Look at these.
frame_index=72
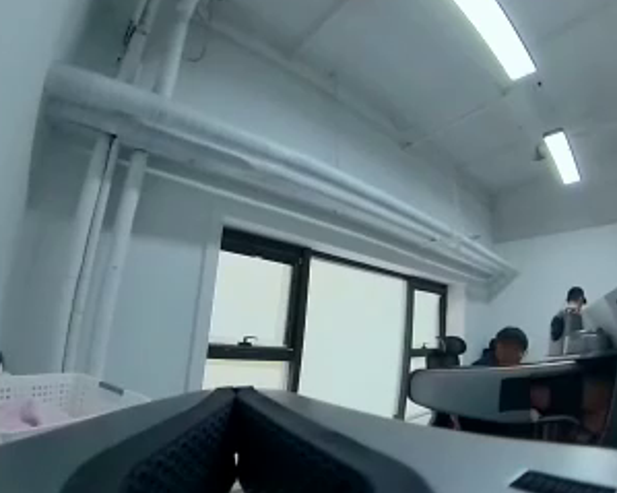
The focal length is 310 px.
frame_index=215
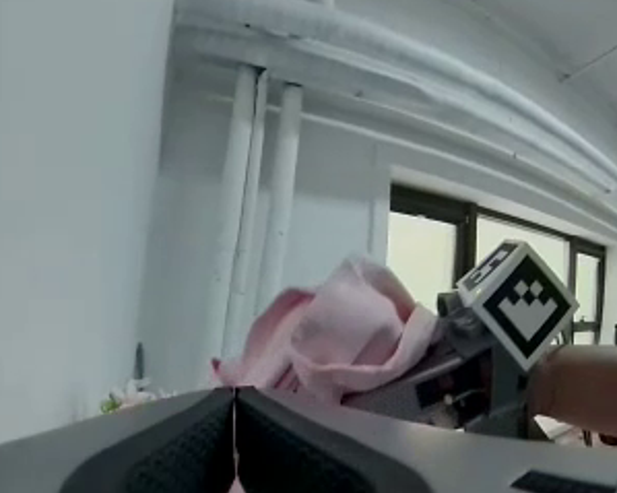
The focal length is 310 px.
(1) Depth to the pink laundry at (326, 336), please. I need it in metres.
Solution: approx. 0.20 meters
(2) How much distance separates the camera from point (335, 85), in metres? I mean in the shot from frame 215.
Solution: approx. 1.24 meters
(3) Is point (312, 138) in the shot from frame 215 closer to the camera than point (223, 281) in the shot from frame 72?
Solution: yes
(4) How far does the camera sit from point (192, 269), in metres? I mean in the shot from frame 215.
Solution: approx. 1.27 meters
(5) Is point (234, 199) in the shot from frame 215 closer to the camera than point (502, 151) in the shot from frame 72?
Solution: yes
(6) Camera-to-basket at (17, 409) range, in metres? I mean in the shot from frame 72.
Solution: approx. 0.41 meters
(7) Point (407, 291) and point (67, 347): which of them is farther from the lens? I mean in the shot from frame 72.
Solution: point (407, 291)
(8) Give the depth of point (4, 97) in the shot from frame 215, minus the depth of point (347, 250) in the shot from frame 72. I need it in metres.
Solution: -2.63 meters
